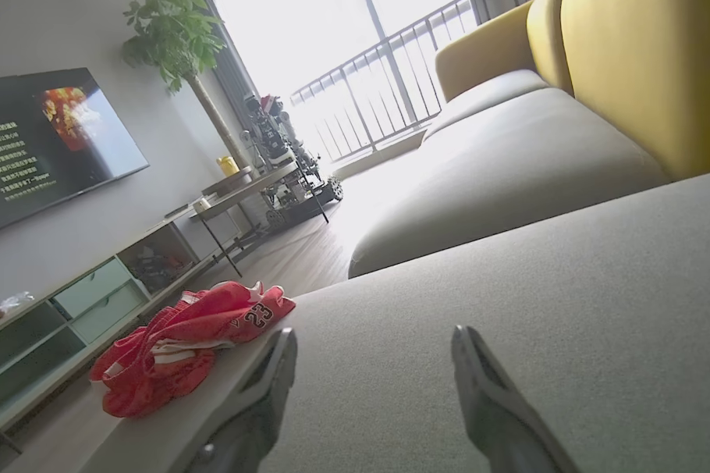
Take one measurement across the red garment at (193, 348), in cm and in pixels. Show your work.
True size ~ 10.9 cm
Edges: (164, 308), (209, 370)
Size in the image = sqrt((209 - 164)**2 + (370 - 308)**2) = 77 px
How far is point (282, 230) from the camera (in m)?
3.095
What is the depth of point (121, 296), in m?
2.118
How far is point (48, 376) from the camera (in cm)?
177.7
